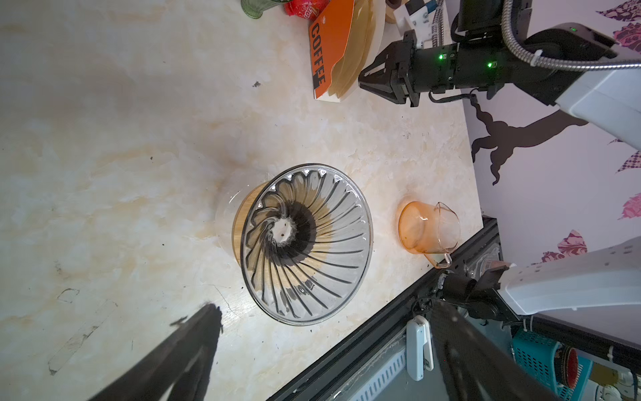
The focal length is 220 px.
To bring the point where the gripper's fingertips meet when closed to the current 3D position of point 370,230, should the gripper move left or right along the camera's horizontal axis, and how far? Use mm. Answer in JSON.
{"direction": "right", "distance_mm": 42}

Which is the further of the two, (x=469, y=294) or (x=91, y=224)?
(x=469, y=294)

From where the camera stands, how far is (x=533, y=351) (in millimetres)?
651

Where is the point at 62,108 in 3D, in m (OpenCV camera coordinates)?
(-0.263, -0.077, 0.223)

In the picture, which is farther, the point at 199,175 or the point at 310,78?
the point at 310,78

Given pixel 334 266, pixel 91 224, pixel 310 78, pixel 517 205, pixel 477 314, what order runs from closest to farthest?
pixel 334 266
pixel 91 224
pixel 310 78
pixel 477 314
pixel 517 205

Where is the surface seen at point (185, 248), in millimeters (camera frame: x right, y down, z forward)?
(-169, 66, 273)

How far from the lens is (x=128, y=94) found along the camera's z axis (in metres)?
0.251

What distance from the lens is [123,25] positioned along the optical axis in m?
0.250

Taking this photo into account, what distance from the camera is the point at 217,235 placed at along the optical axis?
292 millimetres

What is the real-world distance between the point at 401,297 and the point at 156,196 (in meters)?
0.458

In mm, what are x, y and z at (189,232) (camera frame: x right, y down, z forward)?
(-167, 48, 276)

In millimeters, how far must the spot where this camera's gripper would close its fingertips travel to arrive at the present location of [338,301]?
93

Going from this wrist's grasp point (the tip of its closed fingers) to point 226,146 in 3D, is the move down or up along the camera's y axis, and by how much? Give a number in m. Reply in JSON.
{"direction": "up", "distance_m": 0.107}

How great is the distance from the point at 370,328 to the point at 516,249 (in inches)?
22.02

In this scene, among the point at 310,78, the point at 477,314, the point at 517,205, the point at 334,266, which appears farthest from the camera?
the point at 517,205

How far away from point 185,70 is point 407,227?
446 mm

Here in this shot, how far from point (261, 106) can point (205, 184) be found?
0.428 feet

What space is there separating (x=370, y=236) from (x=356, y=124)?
0.273 m

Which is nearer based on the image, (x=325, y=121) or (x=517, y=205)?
(x=325, y=121)

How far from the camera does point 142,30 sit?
0.259m

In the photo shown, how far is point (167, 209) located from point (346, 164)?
275 mm

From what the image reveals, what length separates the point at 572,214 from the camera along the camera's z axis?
1.808 ft

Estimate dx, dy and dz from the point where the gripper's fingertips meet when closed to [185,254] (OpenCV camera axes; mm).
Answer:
(-169, 22, 179)

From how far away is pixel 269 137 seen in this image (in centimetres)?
33.4

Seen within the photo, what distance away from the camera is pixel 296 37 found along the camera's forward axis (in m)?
0.363

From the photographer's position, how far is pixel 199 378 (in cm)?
8.1
